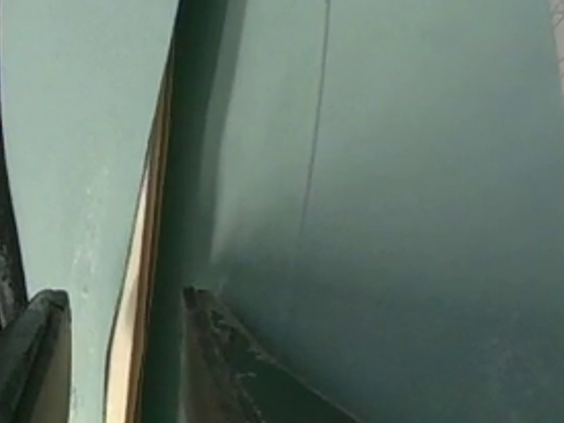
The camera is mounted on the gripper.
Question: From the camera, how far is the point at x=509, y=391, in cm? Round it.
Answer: Estimated at 12 cm.

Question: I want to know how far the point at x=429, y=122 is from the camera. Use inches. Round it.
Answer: 5 in from the camera.

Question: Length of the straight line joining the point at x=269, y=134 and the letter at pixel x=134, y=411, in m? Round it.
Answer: The distance is about 0.05 m.

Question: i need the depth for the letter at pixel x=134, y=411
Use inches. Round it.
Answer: It's roughly 6 in from the lens.

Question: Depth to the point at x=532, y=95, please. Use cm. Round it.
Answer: Depth: 12 cm.

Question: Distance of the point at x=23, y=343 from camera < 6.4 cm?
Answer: No.

